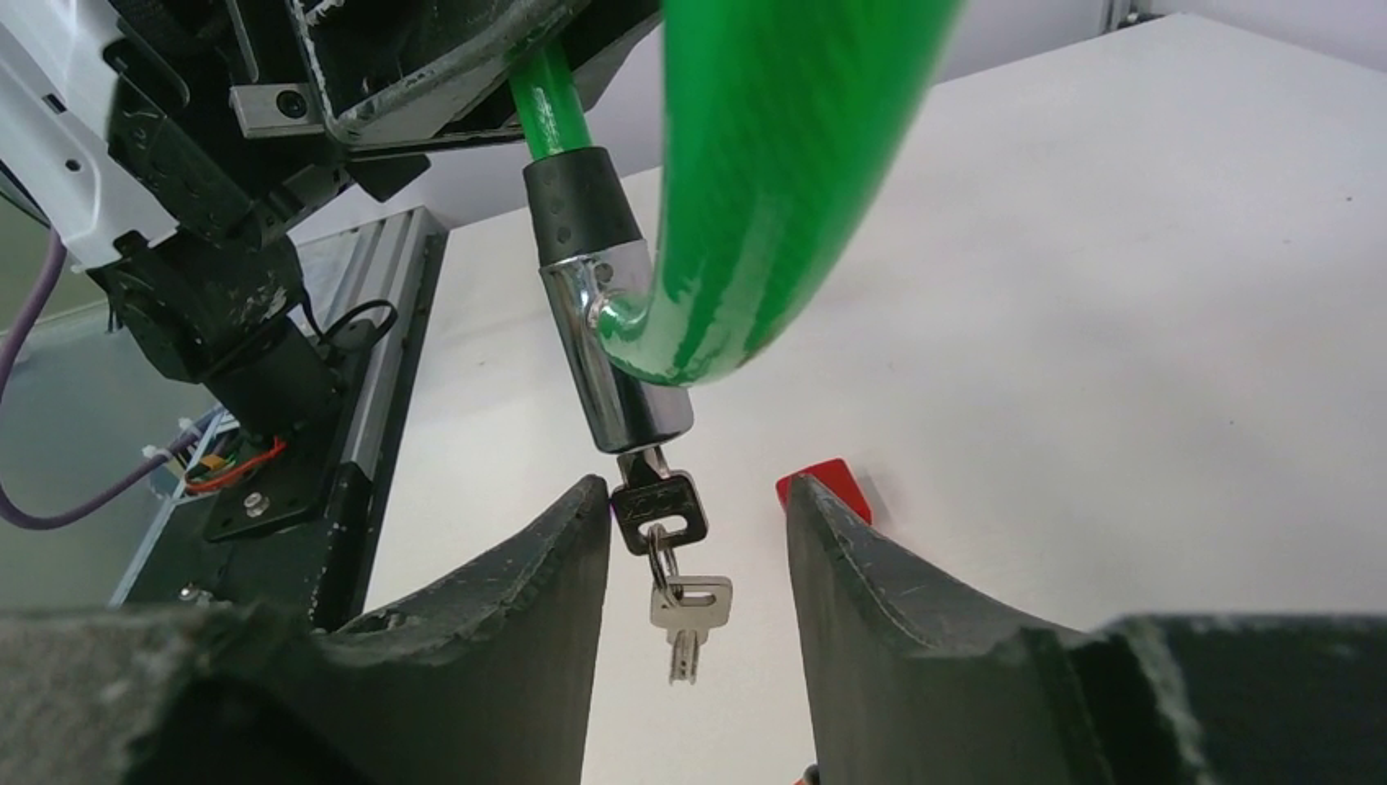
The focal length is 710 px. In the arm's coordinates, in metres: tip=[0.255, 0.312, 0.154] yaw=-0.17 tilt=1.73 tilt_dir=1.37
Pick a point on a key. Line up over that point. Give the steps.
Key: pixel (691, 609)
Spot straight below the gripper: (695, 478)
Error right in the image ~ -0.004 m
Error up in the image ~ -0.022 m
Image right, in the arm's axes = (cos(yaw), sin(yaw)) = (cos(-0.17), sin(-0.17)) = (0.986, -0.169)
Image up, in the arm's axes = (-sin(yaw), cos(yaw)) = (0.169, 0.986)
Move = error right * image right + error up * image up = -0.004 * (0.986, -0.169) + (-0.022) * (0.169, 0.986) = (-0.008, -0.021) m
Target = tip + move = (0.255, 0.312) + (-0.008, -0.021) = (0.247, 0.291) m
Distance to move = sqrt((-0.008)**2 + (-0.021)**2) = 0.022 m
Lined up before moving (within 0.02 m)? 0.022 >= 0.02, so no
